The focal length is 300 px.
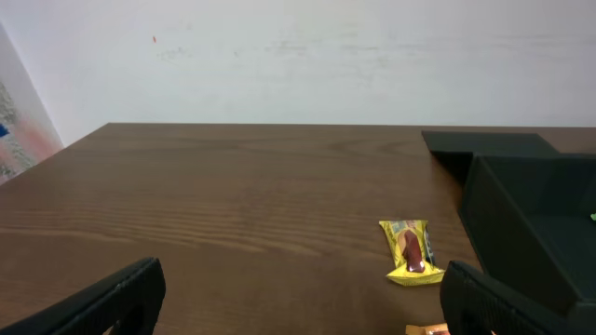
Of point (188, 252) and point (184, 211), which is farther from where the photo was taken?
point (184, 211)

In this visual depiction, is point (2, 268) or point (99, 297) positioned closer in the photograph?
point (99, 297)

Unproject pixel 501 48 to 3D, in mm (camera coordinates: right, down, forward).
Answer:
(368, -219, 549)

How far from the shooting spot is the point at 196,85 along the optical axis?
66.6 centimetres

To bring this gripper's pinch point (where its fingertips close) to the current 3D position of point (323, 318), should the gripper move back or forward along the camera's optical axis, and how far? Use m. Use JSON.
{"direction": "forward", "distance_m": 0.163}

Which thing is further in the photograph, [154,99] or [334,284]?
[154,99]

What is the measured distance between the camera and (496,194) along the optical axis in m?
0.279

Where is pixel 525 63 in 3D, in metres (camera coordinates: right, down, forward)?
(0.417, -0.193, 0.555)

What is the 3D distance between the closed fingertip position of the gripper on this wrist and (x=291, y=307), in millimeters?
197

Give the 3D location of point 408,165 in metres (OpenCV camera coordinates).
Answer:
(0.167, -0.004, 0.472)

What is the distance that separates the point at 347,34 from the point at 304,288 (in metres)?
0.476

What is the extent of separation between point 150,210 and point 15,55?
613 millimetres

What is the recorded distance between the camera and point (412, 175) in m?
0.447

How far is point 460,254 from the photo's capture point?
1.026 feet

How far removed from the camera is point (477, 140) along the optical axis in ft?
1.741

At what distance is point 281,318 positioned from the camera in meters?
0.261

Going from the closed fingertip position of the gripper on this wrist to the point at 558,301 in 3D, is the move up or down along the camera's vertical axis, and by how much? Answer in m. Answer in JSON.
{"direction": "down", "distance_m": 0.052}

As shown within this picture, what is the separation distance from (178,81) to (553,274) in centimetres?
69.3

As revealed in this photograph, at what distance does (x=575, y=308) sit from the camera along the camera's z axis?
0.579 feet

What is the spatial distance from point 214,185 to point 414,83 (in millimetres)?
433

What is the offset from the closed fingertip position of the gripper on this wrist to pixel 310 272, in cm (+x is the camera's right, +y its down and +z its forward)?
(1.1, 7.1, 20.7)

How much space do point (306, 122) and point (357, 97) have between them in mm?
121

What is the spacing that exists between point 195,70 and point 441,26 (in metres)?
0.497

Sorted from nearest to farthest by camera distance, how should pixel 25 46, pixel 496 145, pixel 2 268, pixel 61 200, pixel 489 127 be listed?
pixel 2 268
pixel 61 200
pixel 496 145
pixel 489 127
pixel 25 46

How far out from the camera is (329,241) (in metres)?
0.337

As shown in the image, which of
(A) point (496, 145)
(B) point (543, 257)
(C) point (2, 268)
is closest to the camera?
(B) point (543, 257)

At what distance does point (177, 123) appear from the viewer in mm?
672
